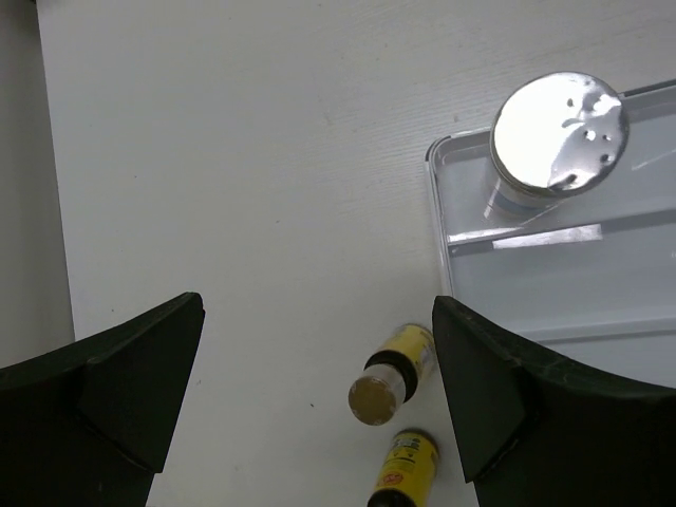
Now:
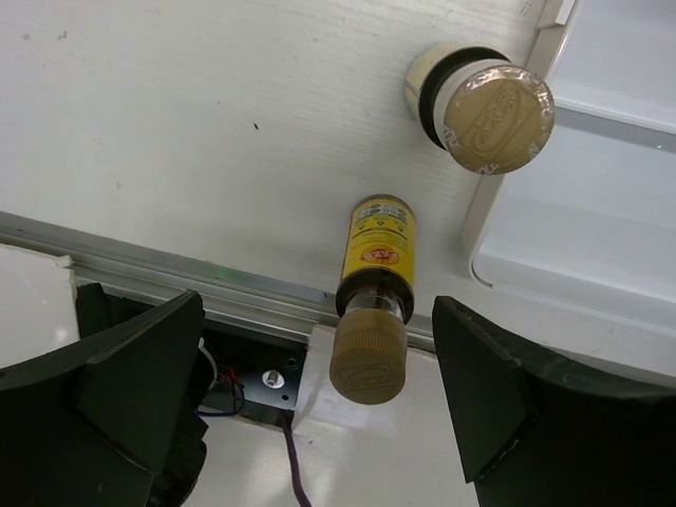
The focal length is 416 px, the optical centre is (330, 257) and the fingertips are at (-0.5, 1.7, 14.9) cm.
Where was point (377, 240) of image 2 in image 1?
[390, 468]
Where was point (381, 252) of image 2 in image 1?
[390, 477]
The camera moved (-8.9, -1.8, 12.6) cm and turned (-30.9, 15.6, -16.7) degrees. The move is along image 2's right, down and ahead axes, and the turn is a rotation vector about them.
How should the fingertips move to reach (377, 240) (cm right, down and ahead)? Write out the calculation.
Same point in image 1: (390, 468)
Lens distortion: small
With the camera's turn undone = (390, 468) rotated by (30.9, -15.6, 16.7) degrees = (249, 222)
Disparity in x = 249 - 377 = -128 px
Pixels from centre = 249 - 330 = -81 px
Depth = (focal length * move right - pixels from centre * move ahead) / disparity = (416 * (-8.9) - (-81) * 12.6) / (-128) = (-3702.4 - (-1020.6)) / (-128) = -2681.8 / (-128) = 21.0 cm
Right of the camera = (x - centre x) * depth / focal length = (377 - 330) * 21.0 / 416 = 2.4 cm
Down from the camera = (y - centre y) * depth / focal length = (240 - 257) * 21.0 / 416 = -0.9 cm
Offset = (right, down, depth) - fingertips = (2.4, -0.9, 21.0) - (-0.5, 1.7, 14.9) = (2.9, -2.6, 6.1) cm
Between the fingers? no
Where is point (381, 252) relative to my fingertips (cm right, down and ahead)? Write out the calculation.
Same point in image 1: (390, 477)
Lens distortion: small
With the camera's turn undone = (390, 477) rotated by (30.9, -15.6, 16.7) degrees = (247, 229)
Disparity in x = 247 - 381 = -134 px
Pixels from centre = 247 - 330 = -83 px
Depth = (focal length * move right - pixels from centre * move ahead) / disparity = (416 * (-8.9) - (-83) * 12.6) / (-134) = (-3702.4 - (-1045.8)) / (-134) = -2656.6 / (-134) = 19.8 cm
Right of the camera = (x - centre x) * depth / focal length = (381 - 330) * 19.8 / 416 = 2.4 cm
Down from the camera = (y - centre y) * depth / focal length = (252 - 257) * 19.8 / 416 = -0.2 cm
Offset = (right, down, depth) - fingertips = (2.4, -0.2, 19.8) - (-0.5, 1.7, 14.9) = (2.9, -1.9, 4.9) cm
Between the fingers? no
